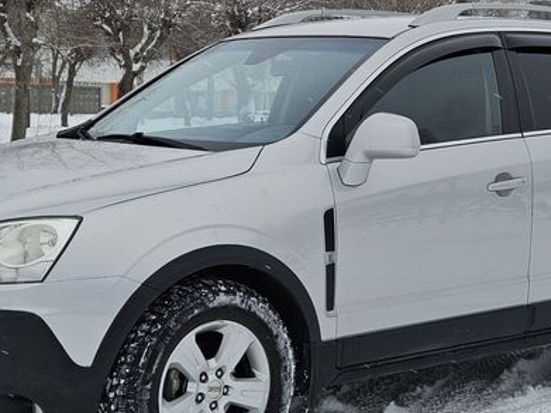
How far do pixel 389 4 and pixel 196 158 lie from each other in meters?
28.6

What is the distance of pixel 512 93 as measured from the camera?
4.85 m

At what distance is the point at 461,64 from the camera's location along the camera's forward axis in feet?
15.6

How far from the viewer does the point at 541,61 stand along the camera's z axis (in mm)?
5046

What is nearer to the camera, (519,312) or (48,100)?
(519,312)

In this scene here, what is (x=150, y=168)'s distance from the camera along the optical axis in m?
3.92

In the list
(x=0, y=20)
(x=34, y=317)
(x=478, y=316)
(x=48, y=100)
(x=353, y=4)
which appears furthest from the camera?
(x=48, y=100)

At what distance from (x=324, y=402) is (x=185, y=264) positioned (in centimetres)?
159

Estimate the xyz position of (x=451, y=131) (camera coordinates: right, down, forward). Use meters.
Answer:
(0.74, -0.31, 4.59)

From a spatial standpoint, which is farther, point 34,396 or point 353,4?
point 353,4

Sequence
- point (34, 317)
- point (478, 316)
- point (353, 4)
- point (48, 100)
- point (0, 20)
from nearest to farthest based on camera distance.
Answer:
point (34, 317) < point (478, 316) < point (0, 20) < point (353, 4) < point (48, 100)

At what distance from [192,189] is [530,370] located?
8.64ft

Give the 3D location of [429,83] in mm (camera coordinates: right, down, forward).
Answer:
(650, -519, 4607)

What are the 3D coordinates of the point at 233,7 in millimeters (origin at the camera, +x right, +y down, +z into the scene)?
(-974, -4575, 25052)

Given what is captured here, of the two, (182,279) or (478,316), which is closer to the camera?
(182,279)

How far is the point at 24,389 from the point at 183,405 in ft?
1.82

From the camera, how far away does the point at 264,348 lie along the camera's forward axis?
396 cm

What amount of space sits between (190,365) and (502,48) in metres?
2.13

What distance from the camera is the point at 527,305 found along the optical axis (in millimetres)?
4758

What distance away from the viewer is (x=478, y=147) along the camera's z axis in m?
4.61

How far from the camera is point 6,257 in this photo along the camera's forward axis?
358 cm

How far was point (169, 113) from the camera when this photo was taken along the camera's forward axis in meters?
4.91

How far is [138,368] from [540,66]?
2.46 m
